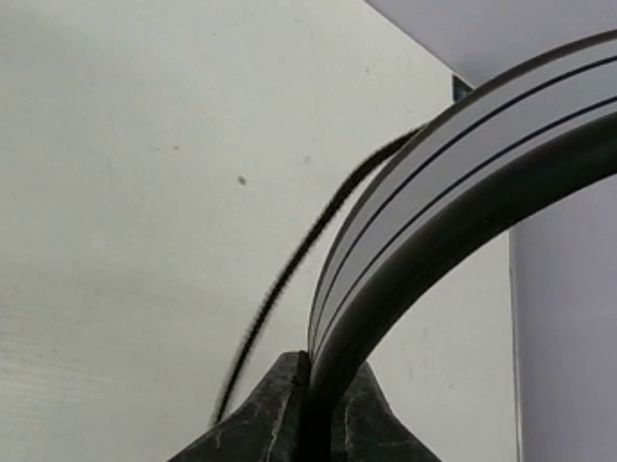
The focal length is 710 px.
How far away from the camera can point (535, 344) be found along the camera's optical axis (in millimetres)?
798

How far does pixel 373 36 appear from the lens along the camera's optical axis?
659mm

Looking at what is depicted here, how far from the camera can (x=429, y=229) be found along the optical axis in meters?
0.10

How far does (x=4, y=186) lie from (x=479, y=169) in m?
0.33

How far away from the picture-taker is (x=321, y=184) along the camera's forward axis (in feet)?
1.85

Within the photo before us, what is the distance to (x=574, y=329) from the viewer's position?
0.77 meters

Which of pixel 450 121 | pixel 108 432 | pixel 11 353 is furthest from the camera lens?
pixel 108 432

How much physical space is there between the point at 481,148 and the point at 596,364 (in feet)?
2.34

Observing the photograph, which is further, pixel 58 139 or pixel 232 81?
pixel 232 81

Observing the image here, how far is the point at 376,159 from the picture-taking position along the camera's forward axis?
625mm

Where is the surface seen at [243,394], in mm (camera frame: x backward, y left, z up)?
(-467, 43, -109)

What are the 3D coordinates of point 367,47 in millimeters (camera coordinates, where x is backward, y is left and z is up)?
(-648, -54, 164)

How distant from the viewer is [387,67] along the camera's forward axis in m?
0.67

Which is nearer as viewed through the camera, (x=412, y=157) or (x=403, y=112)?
(x=412, y=157)

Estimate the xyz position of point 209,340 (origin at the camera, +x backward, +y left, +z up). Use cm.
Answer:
(-45.6, 6.3, -7.1)

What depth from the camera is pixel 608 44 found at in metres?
0.12

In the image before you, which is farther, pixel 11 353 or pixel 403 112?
pixel 403 112

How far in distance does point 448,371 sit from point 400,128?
23.0 centimetres

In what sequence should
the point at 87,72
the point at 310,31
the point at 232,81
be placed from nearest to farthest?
the point at 87,72 → the point at 232,81 → the point at 310,31

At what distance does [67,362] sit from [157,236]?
0.10 m

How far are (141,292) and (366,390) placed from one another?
328 millimetres

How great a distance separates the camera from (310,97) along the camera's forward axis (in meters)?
0.58

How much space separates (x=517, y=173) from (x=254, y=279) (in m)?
0.40
